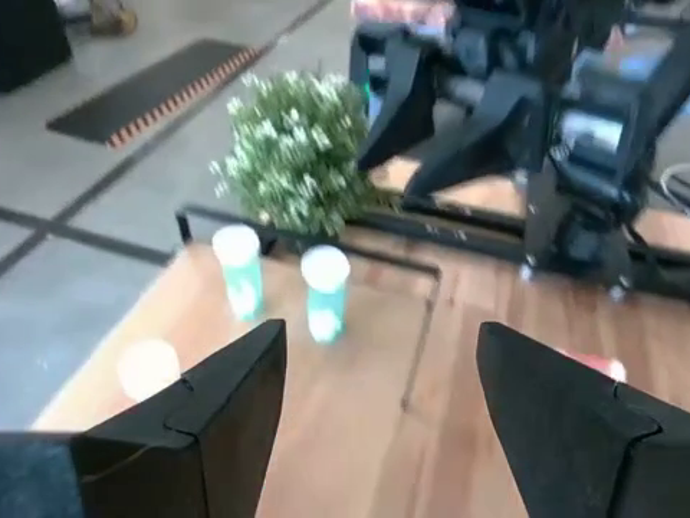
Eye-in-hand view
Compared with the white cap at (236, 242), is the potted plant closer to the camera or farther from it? farther
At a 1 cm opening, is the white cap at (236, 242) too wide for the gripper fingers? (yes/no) Yes.
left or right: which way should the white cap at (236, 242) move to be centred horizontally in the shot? right
